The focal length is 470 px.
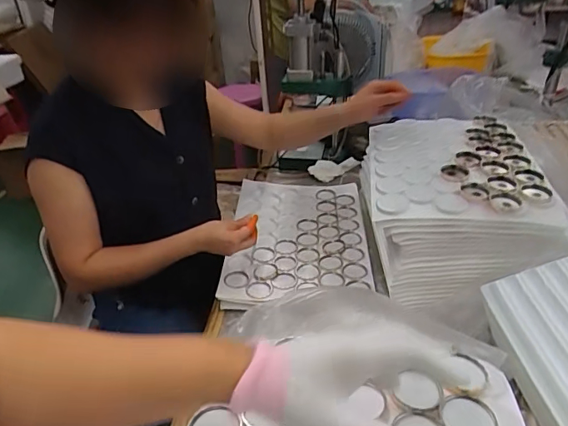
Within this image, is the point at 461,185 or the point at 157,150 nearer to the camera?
the point at 461,185

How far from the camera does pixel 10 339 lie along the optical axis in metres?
0.322

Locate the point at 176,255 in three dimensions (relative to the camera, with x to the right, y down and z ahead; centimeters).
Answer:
(-20.9, 8.2, 91.1)

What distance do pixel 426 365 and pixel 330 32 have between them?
114.7 cm

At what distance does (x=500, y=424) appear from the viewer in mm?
419

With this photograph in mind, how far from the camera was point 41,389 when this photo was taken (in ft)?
1.033

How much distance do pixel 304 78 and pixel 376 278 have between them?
60.8cm

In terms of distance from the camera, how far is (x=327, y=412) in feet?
1.018

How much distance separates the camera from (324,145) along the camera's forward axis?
56.43 inches

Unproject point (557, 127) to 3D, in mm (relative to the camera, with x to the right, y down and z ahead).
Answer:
(783, -244, 1342)

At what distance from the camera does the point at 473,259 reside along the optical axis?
0.780 metres

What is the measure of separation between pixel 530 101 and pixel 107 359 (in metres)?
1.499

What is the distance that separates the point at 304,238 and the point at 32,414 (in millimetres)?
798

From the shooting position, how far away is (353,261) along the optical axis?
38.89 inches

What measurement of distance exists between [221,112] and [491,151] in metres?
0.579

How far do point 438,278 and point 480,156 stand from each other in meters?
0.252

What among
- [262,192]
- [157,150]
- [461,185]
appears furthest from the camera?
[262,192]

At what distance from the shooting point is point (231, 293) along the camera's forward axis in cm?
91.5

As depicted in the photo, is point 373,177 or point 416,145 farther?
point 416,145

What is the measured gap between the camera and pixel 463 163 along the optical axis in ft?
2.825

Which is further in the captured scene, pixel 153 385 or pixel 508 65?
pixel 508 65

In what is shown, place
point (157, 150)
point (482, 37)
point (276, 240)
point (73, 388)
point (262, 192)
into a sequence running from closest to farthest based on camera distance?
1. point (73, 388)
2. point (157, 150)
3. point (276, 240)
4. point (262, 192)
5. point (482, 37)

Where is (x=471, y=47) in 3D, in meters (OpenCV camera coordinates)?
(0.786, -0.695, 1.963)
